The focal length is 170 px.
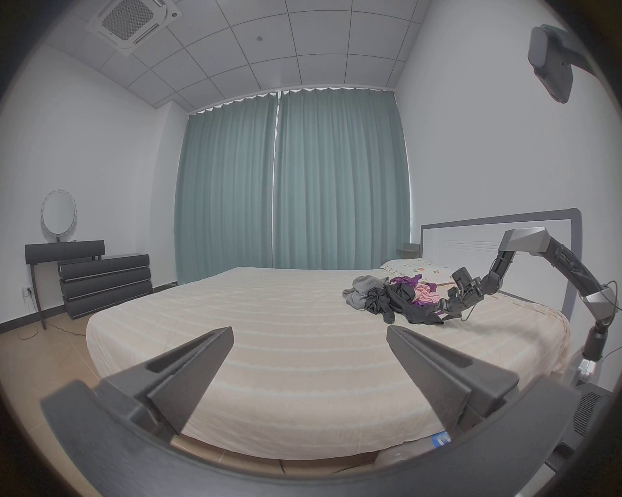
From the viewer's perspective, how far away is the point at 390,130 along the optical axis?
1797 millimetres

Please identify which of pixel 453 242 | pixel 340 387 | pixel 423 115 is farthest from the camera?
pixel 423 115

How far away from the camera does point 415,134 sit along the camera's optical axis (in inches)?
59.30

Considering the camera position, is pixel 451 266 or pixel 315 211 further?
pixel 315 211

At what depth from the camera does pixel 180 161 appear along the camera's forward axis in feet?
6.794

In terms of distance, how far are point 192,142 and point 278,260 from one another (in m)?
2.353

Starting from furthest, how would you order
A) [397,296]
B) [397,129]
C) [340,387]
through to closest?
1. [397,129]
2. [397,296]
3. [340,387]

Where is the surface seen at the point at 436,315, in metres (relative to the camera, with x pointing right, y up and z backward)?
(0.481, -0.259, -0.522)

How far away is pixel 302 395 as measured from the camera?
0.274m

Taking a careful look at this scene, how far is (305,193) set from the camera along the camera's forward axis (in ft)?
6.411

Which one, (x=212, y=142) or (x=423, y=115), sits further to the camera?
(x=212, y=142)

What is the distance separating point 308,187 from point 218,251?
57.28 inches

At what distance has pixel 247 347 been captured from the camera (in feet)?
1.399

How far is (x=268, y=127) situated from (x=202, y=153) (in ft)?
3.545

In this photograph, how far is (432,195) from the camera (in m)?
1.374

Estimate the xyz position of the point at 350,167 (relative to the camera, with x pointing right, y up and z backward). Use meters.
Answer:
(0.487, 0.976, -1.888)

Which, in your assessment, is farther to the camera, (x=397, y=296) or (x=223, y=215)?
(x=223, y=215)

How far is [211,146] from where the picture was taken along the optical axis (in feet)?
6.620

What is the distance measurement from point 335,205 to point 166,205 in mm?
2415

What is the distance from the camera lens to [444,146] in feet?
3.511

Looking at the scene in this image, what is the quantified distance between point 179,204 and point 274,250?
1698 millimetres

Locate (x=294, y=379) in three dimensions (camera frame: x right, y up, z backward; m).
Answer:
(-0.036, -0.297, -0.319)

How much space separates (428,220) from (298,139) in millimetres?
1797
